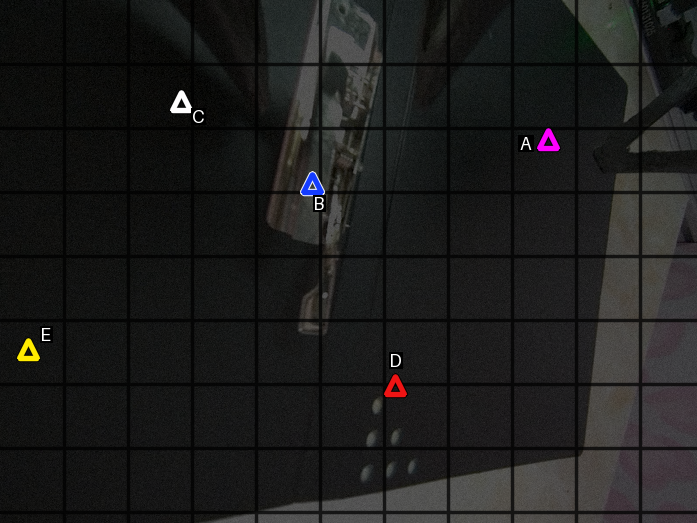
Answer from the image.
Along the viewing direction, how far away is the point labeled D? The point labeled D lies at roughly 14.6 centimeters from the camera.
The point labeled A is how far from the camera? The camera is separated from the point labeled A by 20.7 centimeters.
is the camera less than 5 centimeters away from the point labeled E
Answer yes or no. No.
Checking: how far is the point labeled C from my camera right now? In camera coordinates, the point labeled C has a depth of 9.8 centimeters.
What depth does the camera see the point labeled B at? The camera is separated from the point labeled B by 11.5 centimeters.
